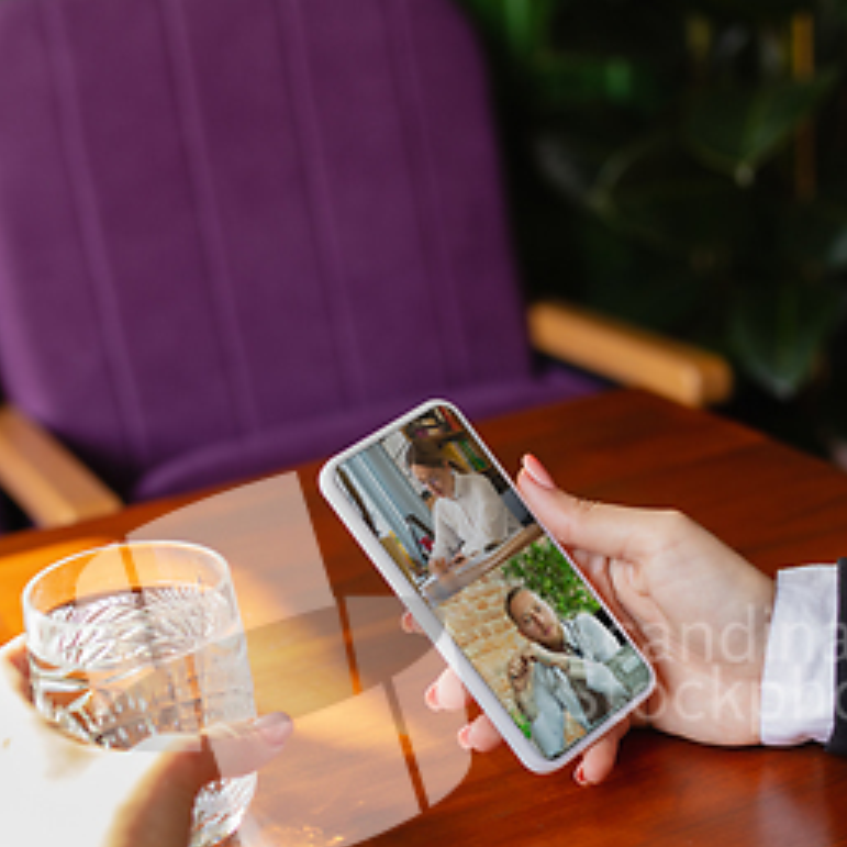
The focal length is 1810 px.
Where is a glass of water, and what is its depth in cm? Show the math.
Position in the image: (143, 657)
Edges: (77, 555), (245, 812)
Size in the image = sqrt((245 - 77)^2 + (812 - 555)^2) = 307 px
Real size: about 10.3 cm
Depth = focal length * real size / size in the image = 1810 * 10.3 / 307 = 60.7 cm
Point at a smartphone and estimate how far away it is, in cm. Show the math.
Position in the image: (489, 584)
Edges: (374, 433), (601, 733)
Size in the image = sqrt((601 - 374)^2 + (733 - 433)^2) = 376 px
Real size: about 13.7 cm
Depth = focal length * real size / size in the image = 1810 * 13.7 / 376 = 65.9 cm
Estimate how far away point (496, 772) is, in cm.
66.5
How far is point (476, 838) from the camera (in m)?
0.627
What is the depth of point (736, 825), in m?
0.624
